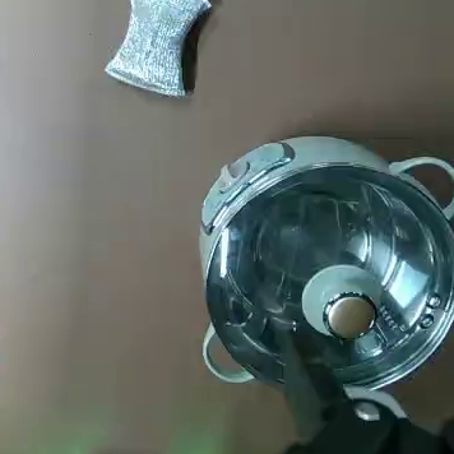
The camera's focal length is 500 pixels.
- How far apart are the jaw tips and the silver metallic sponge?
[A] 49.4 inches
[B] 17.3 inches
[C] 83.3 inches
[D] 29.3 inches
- B
